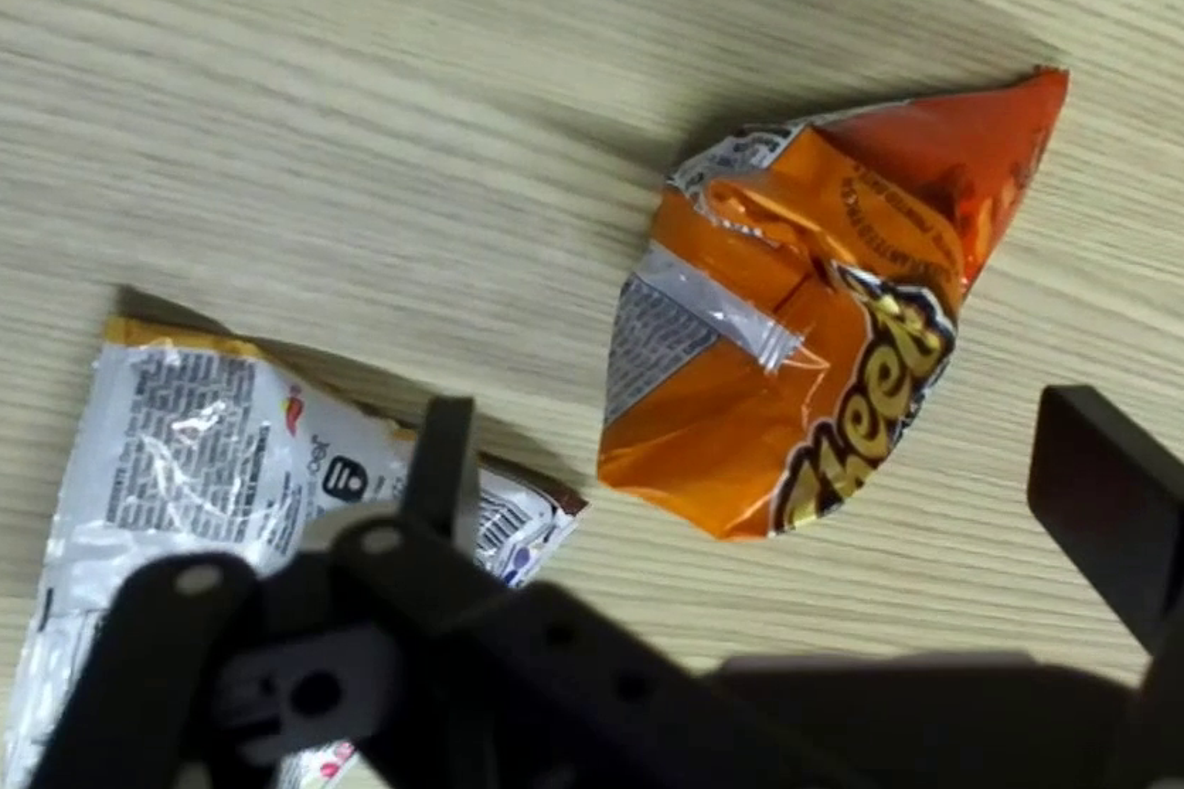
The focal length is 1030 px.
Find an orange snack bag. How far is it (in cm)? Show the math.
Location: (832, 218)
Edge pixels: (692, 521), (883, 104)
Apparent size = √((883 − 692)² + (521 − 104)²) = 459 px
Actual size ≈ 9.3 cm
Distance = focal length × actual size / apparent size = 1030 × 9.3 / 459 = 20.9 cm
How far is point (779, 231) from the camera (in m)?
0.202
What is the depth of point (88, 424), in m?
0.229
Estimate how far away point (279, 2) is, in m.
0.203
